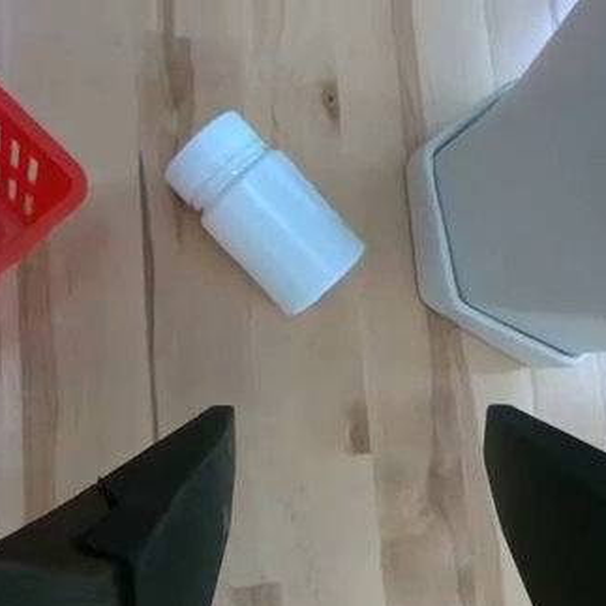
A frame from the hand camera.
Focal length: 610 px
Operator: To narrow the gripper's gap from the loose bottle seen at [265, 212], is a move to the left or to the right needed?
a. right
b. left
Robot: b
Operator: Considering only vertical motion in the image, which direction moves the gripper toward the loose bottle seen at [265, 212]?
a. up
b. down
Robot: a
